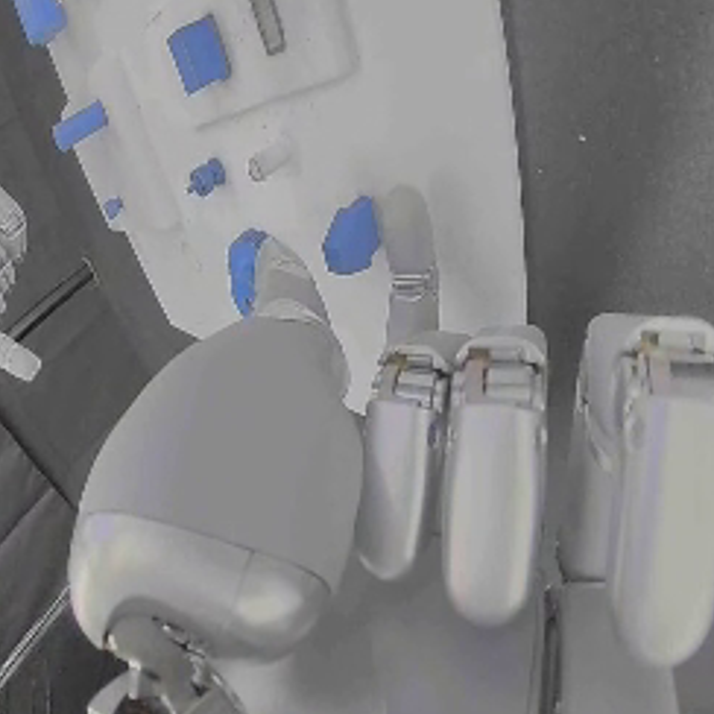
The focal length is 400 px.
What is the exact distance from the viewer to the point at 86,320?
0.993m

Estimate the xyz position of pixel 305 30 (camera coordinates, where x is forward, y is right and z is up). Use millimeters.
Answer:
(109, -16, 83)

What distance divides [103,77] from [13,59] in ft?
1.352

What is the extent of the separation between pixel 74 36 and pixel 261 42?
22.8 cm

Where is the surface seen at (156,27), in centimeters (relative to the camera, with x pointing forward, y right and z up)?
(14.7, -9.5, 12.4)

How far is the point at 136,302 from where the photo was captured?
49.3 cm

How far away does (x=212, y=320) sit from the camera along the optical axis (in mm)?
326

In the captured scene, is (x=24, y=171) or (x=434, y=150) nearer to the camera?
(x=434, y=150)

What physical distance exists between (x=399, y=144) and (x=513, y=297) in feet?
0.188

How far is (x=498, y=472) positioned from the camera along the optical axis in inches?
2.64

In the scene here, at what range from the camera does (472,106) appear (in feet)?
0.335

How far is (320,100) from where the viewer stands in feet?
0.435

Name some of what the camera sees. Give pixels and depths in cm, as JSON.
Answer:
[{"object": "small blue peg", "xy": [346, 235], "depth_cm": 13.8}]

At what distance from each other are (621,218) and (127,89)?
10.57 inches

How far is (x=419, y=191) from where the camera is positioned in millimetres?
131

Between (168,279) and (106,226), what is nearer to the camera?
(168,279)

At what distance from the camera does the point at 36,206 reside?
0.821 m

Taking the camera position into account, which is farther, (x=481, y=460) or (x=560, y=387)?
(x=560, y=387)
